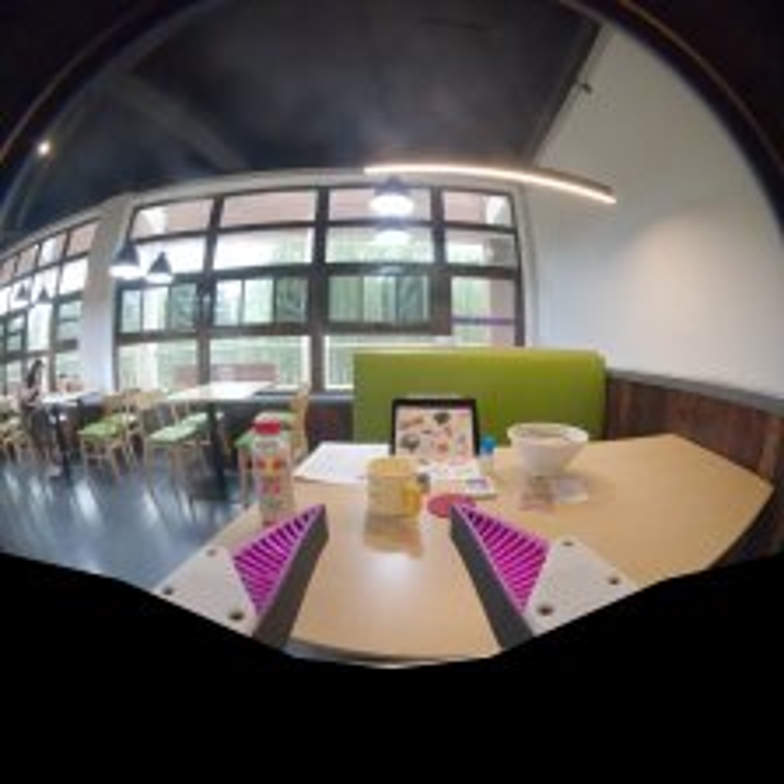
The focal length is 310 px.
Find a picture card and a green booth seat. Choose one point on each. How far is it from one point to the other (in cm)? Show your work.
Picture card: pixel (435, 432), depth ≈ 80.6 cm
Green booth seat: pixel (481, 383), depth ≈ 132.5 cm
Offset in the image plane ≈ 31.2 cm
Depth offset = 132.5 - 80.6 = 51.9 cm
Distance = √(offset in the image plane² + depth offset²) = √(31.2² + 51.9²) = 60.6 cm
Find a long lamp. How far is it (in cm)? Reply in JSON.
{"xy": [491, 173], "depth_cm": 93.4}
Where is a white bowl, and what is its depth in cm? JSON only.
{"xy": [547, 449], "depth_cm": 53.6}
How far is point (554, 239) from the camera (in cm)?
220.0
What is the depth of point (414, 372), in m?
1.36
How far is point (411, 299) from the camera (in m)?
3.05
